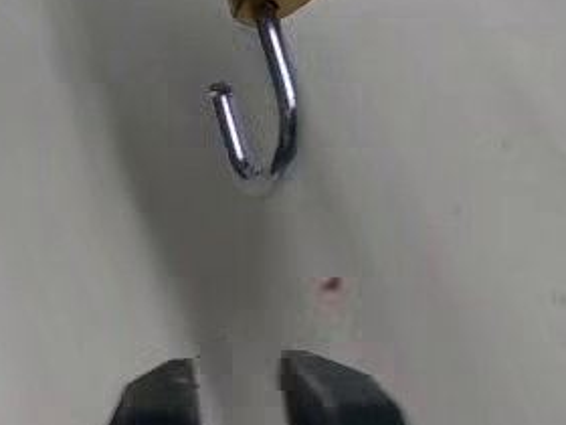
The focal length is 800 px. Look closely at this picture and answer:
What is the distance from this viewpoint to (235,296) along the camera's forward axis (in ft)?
0.65

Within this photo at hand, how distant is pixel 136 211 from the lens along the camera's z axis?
20.5 centimetres

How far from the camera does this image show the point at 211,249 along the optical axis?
0.20 m

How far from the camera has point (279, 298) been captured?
0.20 meters

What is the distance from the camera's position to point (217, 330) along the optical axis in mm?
189

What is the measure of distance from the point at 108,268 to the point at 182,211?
0.088 feet

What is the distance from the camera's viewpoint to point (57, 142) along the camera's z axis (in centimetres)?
21.3

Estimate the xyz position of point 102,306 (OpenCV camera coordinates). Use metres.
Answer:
(-0.043, 0.022, 0.185)

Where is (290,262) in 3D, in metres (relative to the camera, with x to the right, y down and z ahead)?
(0.001, 0.013, 0.207)

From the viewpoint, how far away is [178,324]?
0.614 feet

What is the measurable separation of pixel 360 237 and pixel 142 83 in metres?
0.08

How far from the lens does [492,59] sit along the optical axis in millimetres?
279

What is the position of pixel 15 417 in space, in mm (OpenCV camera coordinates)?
(-57, 44, 162)

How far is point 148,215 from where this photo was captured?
20.5 centimetres
